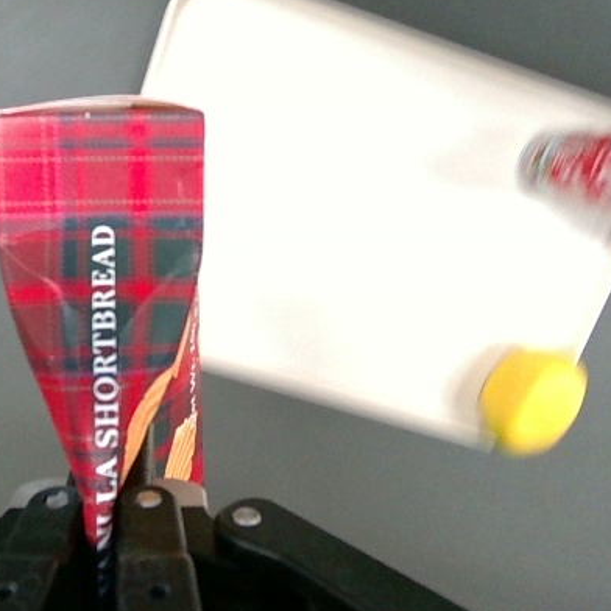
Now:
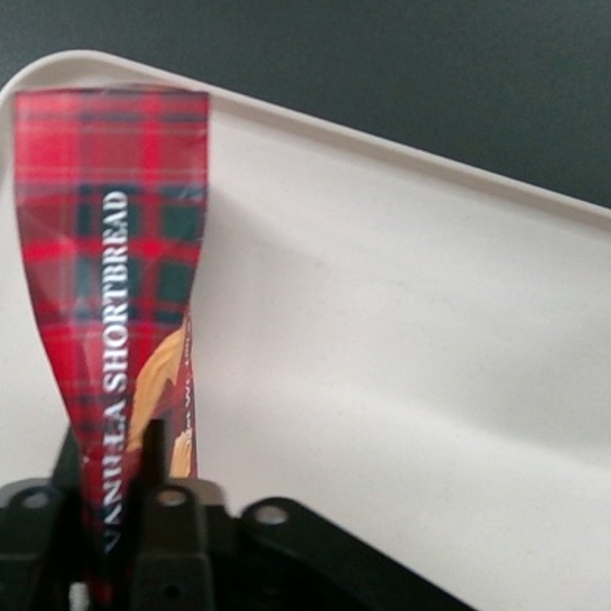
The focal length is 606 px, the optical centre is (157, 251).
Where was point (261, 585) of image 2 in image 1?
on the gripper
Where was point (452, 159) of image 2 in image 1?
[412, 38]
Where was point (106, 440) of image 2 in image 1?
moved
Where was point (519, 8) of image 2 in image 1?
out of view
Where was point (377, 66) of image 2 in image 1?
out of view
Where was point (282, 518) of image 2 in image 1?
on the gripper
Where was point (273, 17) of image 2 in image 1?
out of view
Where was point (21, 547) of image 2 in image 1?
on the gripper
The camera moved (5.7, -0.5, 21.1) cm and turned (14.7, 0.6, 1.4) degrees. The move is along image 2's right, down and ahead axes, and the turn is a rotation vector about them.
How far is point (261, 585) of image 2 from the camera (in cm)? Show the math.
In image 1: it moves with the camera, so can't triangulate
Depth by eye ≈ 10.5 cm
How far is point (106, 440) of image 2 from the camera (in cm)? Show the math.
In image 1: it moved, so can't triangulate
Depth by eye ≈ 11.7 cm
